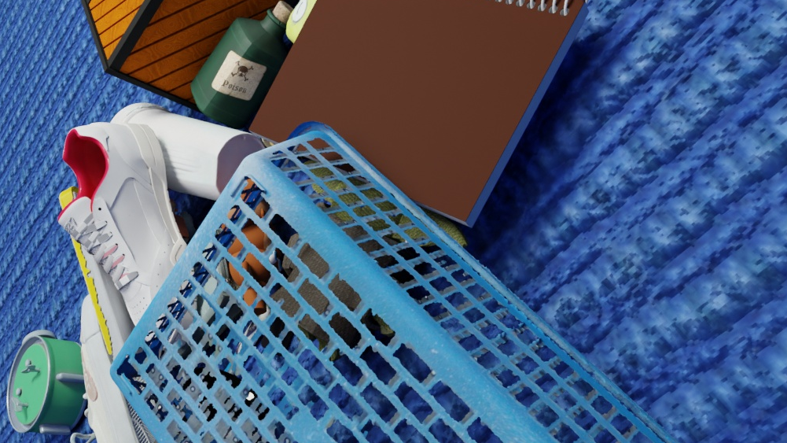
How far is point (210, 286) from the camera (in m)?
0.704
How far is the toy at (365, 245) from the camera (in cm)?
57.0
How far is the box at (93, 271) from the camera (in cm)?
76.8
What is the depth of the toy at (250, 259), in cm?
66.1
